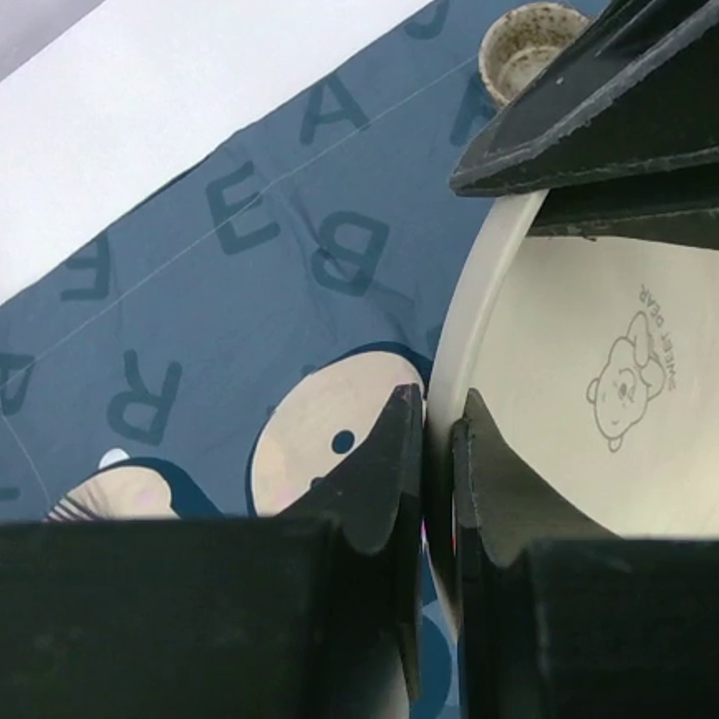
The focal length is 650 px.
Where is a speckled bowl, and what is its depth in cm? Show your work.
Pixel: (530, 35)
Endpoints: (484, 81), (560, 5)
Apparent size = sqrt((560 - 484)^2 + (81 - 5)^2) = 107 px
Actual size: about 6.5 cm
Depth = focal length * actual size / apparent size = 650 * 6.5 / 107 = 39.5 cm
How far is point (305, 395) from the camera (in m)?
0.413
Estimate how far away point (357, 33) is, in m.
0.453
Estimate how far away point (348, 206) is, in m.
0.430
